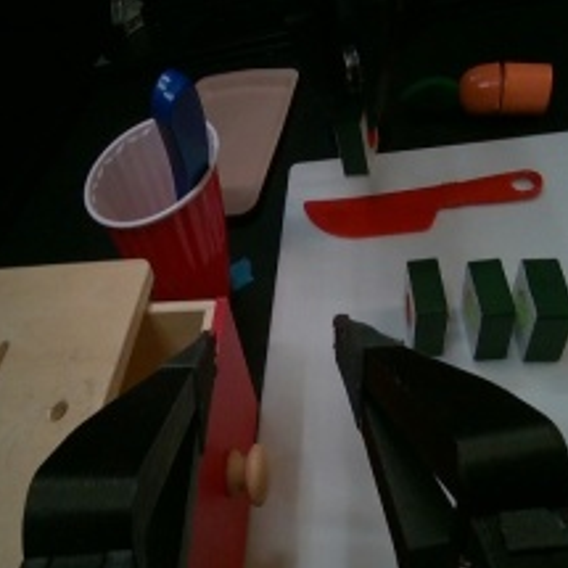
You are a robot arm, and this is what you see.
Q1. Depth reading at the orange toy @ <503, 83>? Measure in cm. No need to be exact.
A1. 37 cm

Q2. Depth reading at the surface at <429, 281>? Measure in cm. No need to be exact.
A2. 26 cm

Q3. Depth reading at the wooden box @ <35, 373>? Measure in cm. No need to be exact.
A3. 20 cm

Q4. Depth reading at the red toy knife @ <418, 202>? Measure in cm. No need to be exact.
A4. 34 cm

